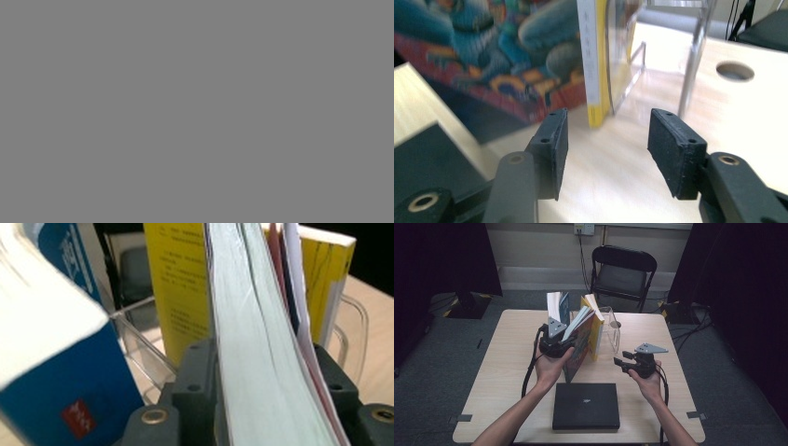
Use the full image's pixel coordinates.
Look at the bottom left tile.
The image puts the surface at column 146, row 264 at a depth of 123 cm.
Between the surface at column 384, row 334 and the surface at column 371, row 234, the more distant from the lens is the surface at column 371, row 234.
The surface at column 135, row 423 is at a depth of 7 cm.
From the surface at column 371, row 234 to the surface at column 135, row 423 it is 132 cm.
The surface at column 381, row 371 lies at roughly 39 cm from the camera.
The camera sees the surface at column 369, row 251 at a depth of 117 cm.
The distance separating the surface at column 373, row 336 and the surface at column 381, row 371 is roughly 8 cm.
